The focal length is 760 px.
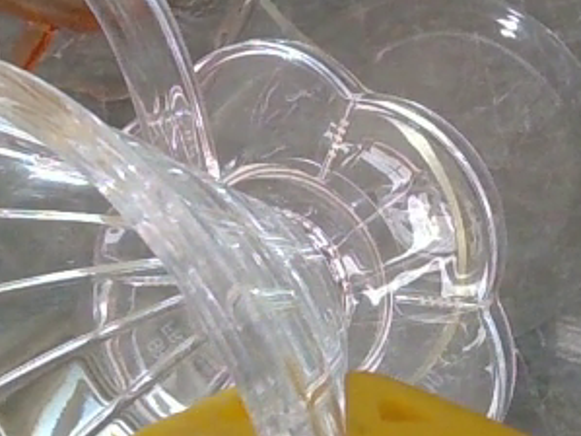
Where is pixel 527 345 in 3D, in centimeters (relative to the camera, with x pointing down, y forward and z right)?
(4.3, 25.9, 8.0)

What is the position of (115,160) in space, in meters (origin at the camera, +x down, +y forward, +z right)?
(-0.006, 0.081, -0.018)

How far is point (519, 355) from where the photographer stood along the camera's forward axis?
26.1 cm

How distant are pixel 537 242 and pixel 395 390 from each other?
0.18 metres

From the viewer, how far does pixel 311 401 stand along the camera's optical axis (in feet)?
0.27

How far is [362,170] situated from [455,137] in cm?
3.4

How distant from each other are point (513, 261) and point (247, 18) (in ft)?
0.43

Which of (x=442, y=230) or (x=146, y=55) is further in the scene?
(x=442, y=230)

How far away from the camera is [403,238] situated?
0.837ft

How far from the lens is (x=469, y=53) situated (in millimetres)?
245

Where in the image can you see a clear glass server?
[496, 82]

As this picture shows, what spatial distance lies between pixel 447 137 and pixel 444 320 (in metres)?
0.06

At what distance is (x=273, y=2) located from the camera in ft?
0.90

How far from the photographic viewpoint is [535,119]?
24.0cm

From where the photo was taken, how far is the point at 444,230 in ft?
0.83

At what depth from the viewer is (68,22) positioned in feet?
1.00
